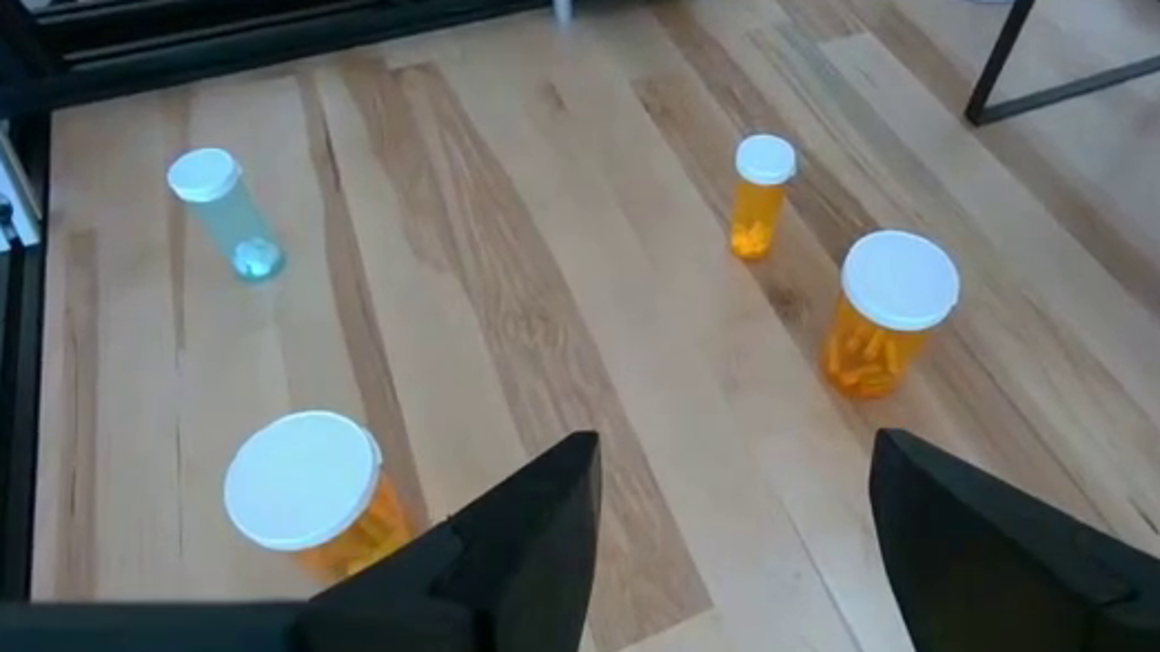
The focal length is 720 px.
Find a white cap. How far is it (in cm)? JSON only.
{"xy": [897, 271], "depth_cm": 28.2}
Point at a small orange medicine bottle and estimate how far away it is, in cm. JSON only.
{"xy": [764, 149], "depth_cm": 32.6}
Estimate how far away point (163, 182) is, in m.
0.385
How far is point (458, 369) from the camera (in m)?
0.326
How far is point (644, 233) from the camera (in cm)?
37.7
